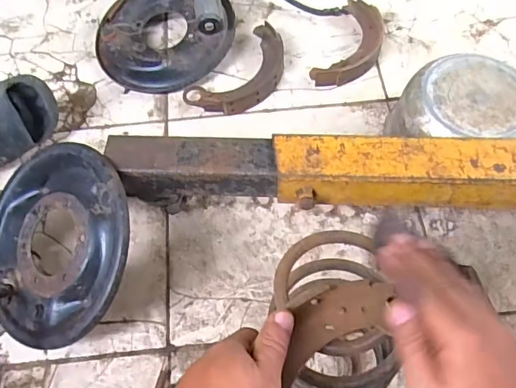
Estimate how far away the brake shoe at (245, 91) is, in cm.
91.2
